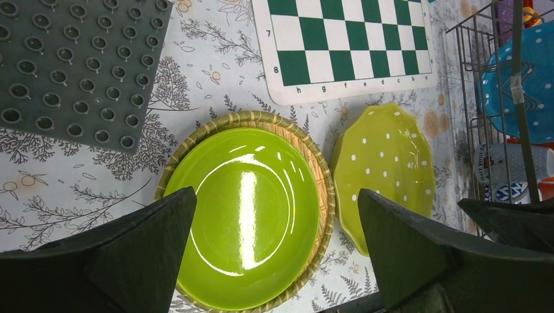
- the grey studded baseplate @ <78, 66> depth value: 19.0 cm.
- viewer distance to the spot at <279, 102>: 28.8 cm.
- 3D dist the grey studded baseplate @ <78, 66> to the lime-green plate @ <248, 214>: 17.0 cm.
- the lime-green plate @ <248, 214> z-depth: 25.1 cm.
